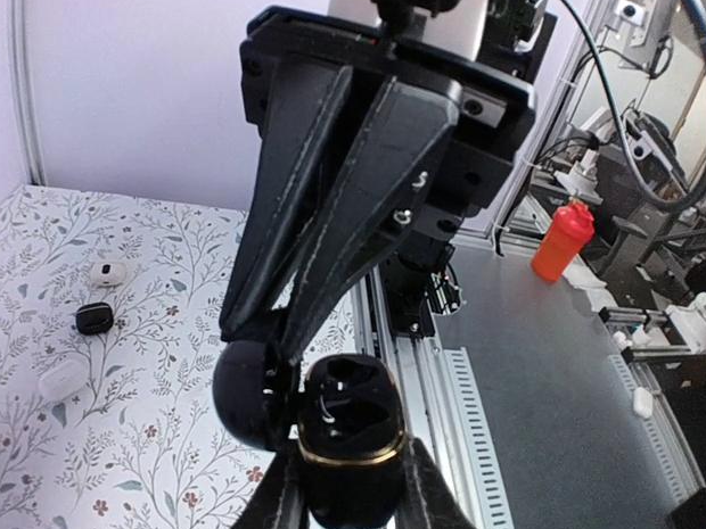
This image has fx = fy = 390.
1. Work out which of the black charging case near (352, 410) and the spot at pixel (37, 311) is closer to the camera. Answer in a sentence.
Between the black charging case near (352, 410) and the spot at pixel (37, 311), the lens is nearest to the black charging case near (352, 410).
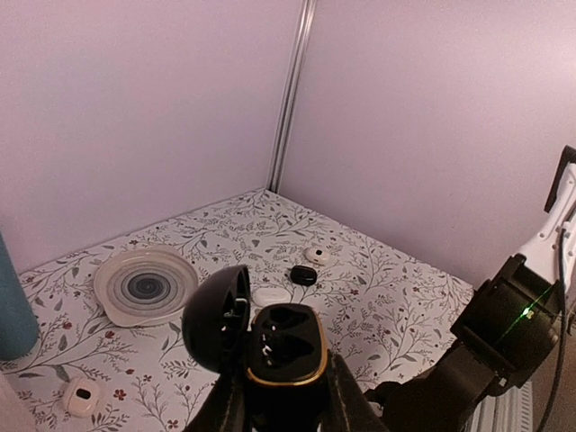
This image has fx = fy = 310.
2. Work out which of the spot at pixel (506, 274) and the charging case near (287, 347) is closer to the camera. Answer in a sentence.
Between the spot at pixel (506, 274) and the charging case near (287, 347), the lens is nearest to the charging case near (287, 347).
